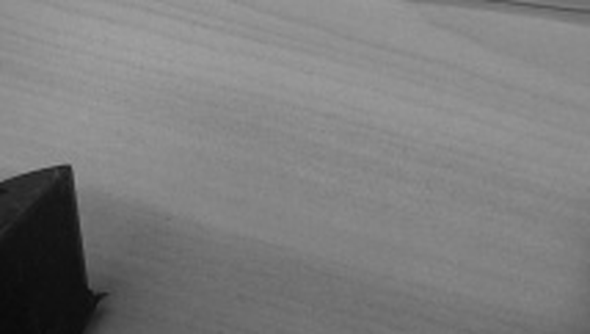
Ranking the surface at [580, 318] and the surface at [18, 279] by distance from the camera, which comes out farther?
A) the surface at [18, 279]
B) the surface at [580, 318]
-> B
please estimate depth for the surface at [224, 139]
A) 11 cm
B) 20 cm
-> A
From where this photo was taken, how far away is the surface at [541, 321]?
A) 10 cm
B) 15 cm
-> A
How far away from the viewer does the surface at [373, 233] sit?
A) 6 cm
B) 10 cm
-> B
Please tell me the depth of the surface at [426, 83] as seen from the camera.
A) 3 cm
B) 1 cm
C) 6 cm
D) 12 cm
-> D
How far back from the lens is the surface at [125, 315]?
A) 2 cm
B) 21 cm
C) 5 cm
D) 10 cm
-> D
